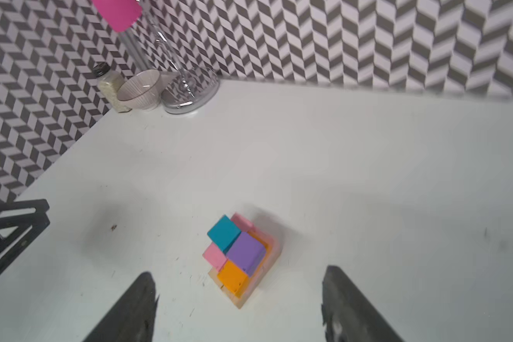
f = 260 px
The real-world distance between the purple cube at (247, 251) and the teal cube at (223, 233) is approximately 0.03m.
